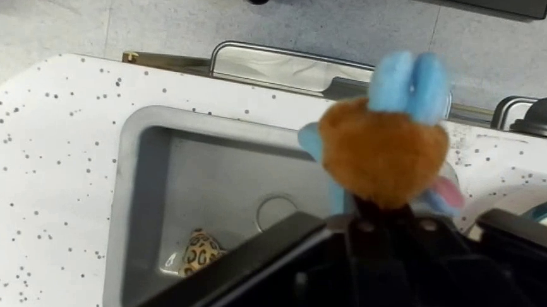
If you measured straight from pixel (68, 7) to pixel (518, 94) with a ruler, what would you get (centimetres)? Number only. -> 87.6
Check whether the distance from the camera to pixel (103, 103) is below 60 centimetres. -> Yes.
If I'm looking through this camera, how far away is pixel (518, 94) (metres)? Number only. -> 0.870
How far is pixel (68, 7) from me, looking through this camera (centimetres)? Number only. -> 90.3
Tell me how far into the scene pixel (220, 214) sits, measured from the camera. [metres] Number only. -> 0.428
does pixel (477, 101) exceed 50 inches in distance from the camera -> No.
